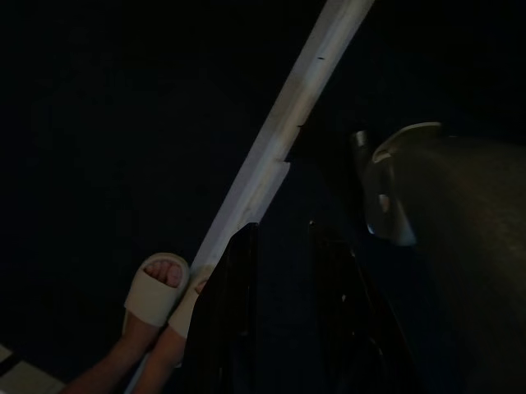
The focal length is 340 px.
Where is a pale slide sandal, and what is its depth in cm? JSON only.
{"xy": [150, 300], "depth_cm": 66.8}
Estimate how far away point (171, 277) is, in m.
0.684
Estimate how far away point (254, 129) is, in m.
0.607
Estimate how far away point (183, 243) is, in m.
0.659
